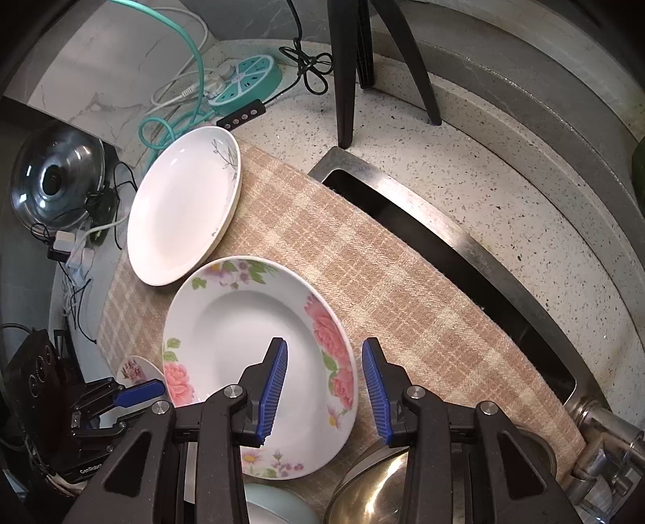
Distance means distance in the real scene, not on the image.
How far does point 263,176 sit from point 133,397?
24.8 cm

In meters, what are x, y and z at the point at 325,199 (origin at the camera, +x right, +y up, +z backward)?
(0.001, 0.064, -0.192)

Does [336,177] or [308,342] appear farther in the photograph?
[336,177]

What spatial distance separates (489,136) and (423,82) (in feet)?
0.265

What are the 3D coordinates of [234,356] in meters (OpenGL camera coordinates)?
(-0.079, -0.068, -0.202)

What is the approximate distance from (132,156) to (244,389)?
0.532m

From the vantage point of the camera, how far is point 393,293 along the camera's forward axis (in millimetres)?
171

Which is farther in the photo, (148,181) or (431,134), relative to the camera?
(148,181)

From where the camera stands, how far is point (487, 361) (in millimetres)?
143

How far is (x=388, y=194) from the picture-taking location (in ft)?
0.687

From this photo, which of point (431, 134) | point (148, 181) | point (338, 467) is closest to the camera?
point (338, 467)

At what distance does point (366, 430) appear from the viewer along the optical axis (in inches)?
6.39

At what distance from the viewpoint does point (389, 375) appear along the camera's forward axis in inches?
3.54

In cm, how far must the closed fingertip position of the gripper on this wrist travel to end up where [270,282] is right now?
6.6

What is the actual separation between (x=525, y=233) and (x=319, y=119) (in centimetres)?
24.7

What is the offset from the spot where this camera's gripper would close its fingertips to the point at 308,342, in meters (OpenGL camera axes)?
(-0.012, -0.010, -0.048)

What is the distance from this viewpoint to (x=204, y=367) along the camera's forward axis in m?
0.202

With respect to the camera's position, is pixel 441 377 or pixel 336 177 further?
pixel 336 177

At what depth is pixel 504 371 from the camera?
5.41 inches

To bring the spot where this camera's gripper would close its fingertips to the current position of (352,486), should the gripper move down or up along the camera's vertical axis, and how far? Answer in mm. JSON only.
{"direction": "down", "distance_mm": 68}

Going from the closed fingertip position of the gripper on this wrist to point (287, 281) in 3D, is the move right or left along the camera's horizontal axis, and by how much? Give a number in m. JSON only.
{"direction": "left", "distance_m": 0.025}

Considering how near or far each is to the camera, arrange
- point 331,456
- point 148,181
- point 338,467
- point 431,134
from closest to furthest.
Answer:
point 331,456
point 338,467
point 431,134
point 148,181

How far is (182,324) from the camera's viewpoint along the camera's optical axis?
0.195 metres

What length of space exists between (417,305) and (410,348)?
0.101 ft

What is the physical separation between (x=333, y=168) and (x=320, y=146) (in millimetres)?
35

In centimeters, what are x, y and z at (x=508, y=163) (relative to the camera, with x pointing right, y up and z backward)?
(18.4, 11.6, -17.8)

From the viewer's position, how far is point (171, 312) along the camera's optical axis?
191mm
